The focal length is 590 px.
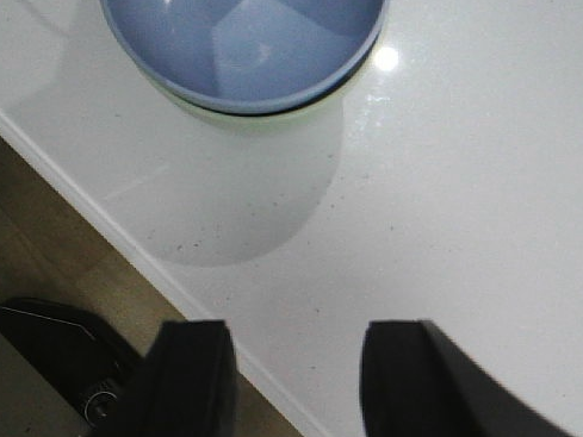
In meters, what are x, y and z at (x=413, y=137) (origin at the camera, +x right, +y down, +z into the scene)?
(0.071, -0.047, 0.343)

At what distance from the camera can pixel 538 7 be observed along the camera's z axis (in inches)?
14.62

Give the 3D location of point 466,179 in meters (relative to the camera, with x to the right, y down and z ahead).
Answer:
(0.100, -0.023, 0.337)

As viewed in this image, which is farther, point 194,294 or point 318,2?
point 318,2

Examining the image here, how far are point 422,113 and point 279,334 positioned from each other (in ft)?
0.503

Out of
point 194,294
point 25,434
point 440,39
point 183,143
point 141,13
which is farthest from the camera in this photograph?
point 25,434

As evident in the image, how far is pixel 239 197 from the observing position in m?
0.327

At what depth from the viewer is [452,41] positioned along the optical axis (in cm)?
36.1

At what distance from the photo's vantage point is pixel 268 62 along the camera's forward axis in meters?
0.337

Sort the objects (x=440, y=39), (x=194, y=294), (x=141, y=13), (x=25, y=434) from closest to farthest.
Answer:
1. (x=141, y=13)
2. (x=194, y=294)
3. (x=440, y=39)
4. (x=25, y=434)

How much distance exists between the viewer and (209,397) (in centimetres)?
8.7

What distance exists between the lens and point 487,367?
310mm

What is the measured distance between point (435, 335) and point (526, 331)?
0.784 feet

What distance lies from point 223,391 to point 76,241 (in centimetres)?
112.6

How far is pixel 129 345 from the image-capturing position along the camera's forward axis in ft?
3.582

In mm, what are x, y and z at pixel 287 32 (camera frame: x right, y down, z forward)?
(-2, -108, 339)

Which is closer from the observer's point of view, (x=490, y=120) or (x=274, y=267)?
(x=274, y=267)

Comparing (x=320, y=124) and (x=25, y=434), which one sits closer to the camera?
(x=320, y=124)

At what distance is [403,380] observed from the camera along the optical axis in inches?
3.67

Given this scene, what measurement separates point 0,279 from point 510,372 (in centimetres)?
104.9

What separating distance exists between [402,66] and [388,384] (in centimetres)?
29.3

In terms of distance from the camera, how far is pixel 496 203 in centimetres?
33.4

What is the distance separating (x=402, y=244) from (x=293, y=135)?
8.8cm
